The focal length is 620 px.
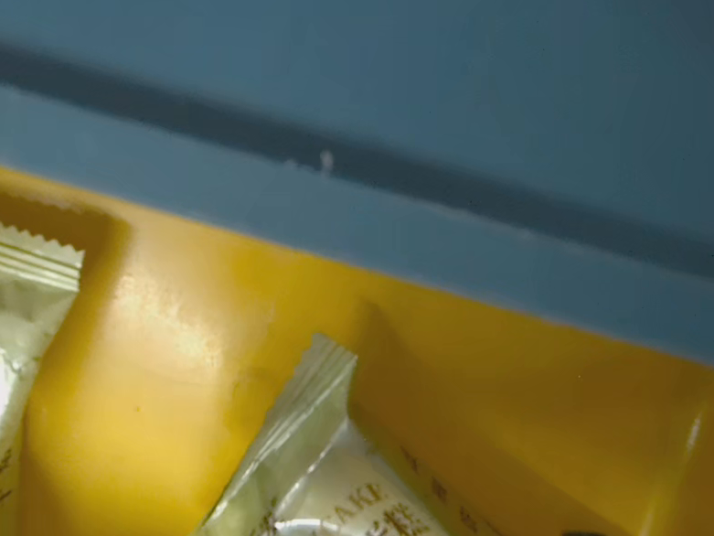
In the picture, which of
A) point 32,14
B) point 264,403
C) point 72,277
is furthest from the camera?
point 264,403

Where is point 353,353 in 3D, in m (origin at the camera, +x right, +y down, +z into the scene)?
(-0.001, 0.017, 0.135)

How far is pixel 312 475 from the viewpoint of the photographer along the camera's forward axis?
122mm

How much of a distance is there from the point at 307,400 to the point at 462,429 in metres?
0.038

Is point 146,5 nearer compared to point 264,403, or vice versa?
point 146,5

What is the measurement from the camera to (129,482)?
13.8 cm

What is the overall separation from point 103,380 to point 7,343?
26 mm

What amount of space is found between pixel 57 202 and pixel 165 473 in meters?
0.061

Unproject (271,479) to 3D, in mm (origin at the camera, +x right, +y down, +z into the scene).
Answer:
(-17, 38, 123)

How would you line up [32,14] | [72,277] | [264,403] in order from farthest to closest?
1. [264,403]
2. [72,277]
3. [32,14]

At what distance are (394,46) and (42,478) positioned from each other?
0.131 metres

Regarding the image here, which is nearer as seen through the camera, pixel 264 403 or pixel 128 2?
pixel 128 2

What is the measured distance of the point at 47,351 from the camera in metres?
0.128

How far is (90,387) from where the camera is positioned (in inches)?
5.21

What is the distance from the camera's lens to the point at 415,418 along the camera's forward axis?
0.461ft

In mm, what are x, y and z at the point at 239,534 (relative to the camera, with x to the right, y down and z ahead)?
(-24, 48, 123)

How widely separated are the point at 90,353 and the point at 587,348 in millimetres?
107

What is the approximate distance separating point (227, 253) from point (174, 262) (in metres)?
0.012

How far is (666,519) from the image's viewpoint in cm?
14.9

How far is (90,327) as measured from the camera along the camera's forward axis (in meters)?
0.129

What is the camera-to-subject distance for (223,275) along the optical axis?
129mm

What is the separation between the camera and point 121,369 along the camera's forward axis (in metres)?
0.132
